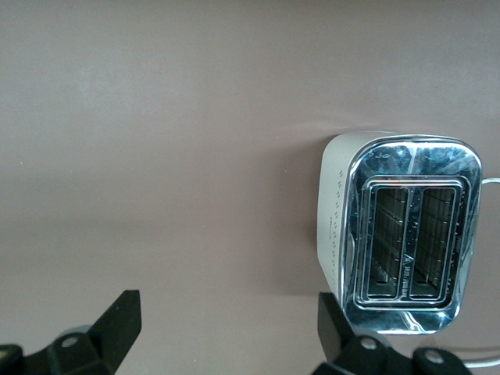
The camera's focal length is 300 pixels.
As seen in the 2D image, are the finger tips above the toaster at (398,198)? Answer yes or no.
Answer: no
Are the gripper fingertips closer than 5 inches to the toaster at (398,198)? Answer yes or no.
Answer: no
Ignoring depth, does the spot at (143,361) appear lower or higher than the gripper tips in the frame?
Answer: lower
